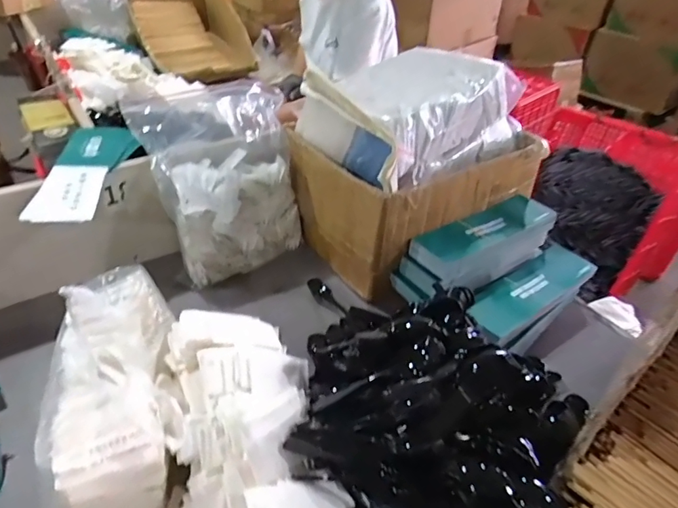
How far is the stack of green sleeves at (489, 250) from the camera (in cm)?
80.9
